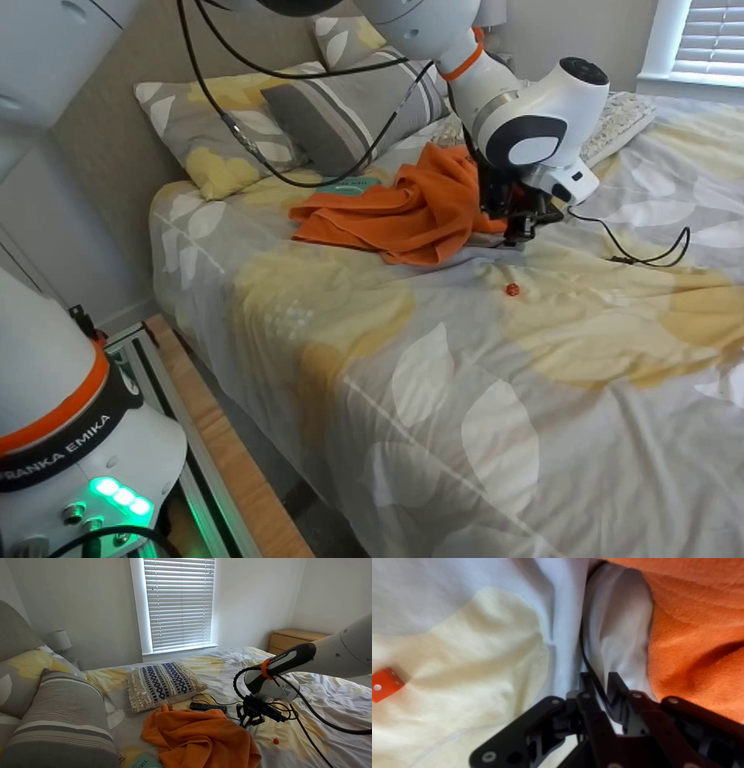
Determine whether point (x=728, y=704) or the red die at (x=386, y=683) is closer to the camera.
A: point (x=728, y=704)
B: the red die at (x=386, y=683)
B: the red die at (x=386, y=683)
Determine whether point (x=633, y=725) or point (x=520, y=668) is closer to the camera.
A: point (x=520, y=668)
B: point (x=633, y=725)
B: point (x=633, y=725)
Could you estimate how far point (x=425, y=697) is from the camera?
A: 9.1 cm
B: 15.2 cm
B: 15.2 cm
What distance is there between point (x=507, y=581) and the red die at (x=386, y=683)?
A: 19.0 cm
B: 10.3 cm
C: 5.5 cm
B: 10.3 cm
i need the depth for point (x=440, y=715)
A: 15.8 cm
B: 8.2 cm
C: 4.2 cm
A: 15.8 cm
